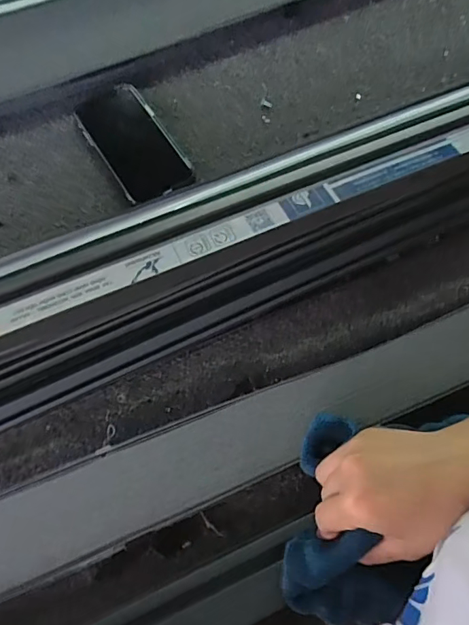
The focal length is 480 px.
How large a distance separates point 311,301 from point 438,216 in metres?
0.14

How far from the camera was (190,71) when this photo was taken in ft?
1.81

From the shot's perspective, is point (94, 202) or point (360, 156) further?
point (94, 202)

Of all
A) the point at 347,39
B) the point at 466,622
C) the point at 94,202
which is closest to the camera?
the point at 466,622

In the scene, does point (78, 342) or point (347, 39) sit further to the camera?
point (347, 39)

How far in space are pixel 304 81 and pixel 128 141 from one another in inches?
8.17

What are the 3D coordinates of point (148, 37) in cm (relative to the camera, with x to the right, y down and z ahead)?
(-10.5, -33.7, 59.2)

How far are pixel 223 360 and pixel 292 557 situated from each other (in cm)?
16.5

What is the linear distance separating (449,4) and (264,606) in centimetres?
67.6

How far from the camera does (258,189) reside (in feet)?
1.35

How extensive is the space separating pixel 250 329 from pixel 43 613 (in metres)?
0.27

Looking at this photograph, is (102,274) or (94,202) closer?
(102,274)

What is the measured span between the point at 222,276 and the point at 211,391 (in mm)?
99

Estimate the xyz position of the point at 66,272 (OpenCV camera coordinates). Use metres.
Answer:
(-0.134, -0.032, 0.387)

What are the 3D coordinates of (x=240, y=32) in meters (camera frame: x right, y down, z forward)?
(0.007, -0.323, 0.557)

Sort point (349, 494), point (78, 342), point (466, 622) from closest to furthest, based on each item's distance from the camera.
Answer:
1. point (466, 622)
2. point (349, 494)
3. point (78, 342)

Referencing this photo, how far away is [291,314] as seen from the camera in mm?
441

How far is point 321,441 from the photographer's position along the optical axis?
0.37 meters

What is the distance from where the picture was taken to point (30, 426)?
15.66 inches

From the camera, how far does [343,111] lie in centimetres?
52.6

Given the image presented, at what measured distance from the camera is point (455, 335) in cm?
41.6

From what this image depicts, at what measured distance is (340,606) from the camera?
0.33m

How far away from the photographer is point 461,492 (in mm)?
281
